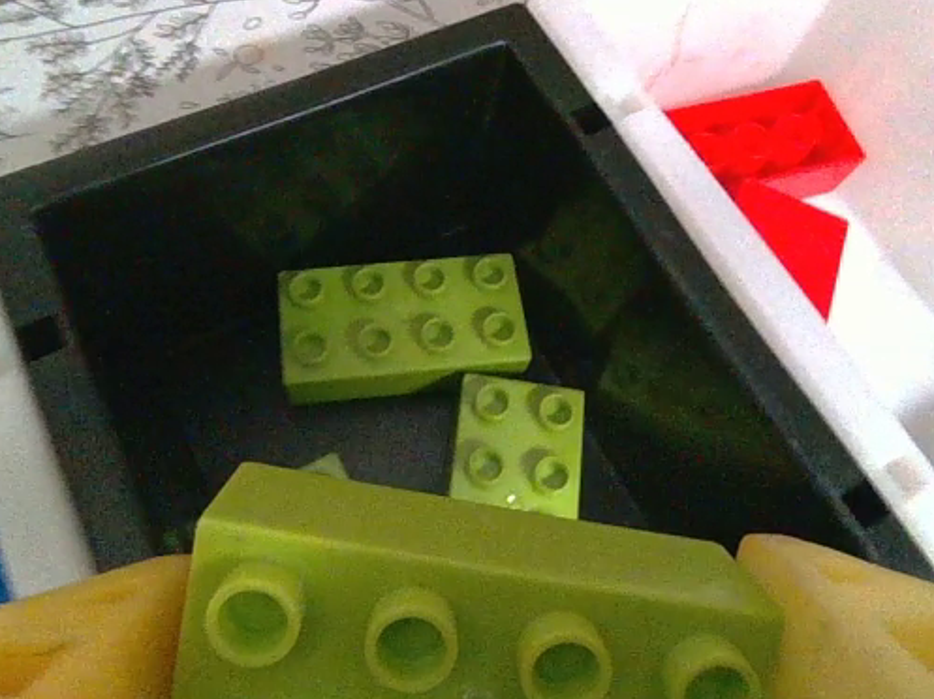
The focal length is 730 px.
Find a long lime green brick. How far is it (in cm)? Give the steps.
Position in the image: (450, 607)
Opposite edges: (184, 611), (773, 683)
Size in the image = √((773 - 184)² + (683 - 611)²) = 593 px
Actual size ≈ 6.3 cm
Depth = focal length · actual size / size in the image = 730 · 6.3 / 593 = 7.8 cm
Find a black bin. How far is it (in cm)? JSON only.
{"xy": [19, 297], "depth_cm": 12.5}
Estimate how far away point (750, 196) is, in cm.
20.5
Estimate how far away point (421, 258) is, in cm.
21.7
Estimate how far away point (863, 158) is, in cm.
22.2
